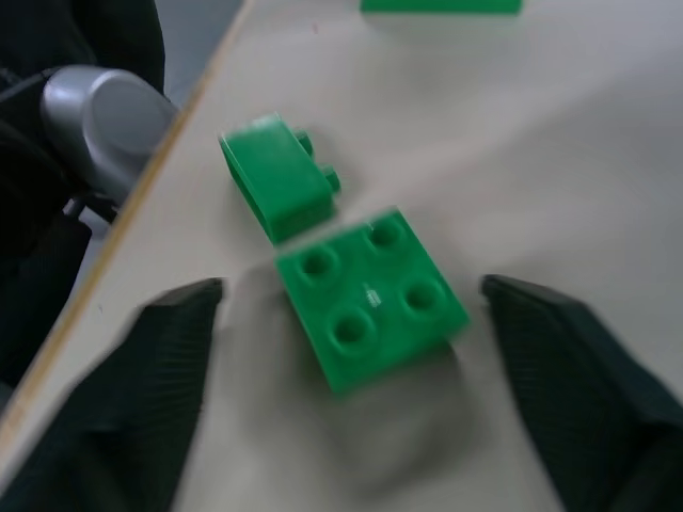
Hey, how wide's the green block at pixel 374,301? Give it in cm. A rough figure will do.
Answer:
3
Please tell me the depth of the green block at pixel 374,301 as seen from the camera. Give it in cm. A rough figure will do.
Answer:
9
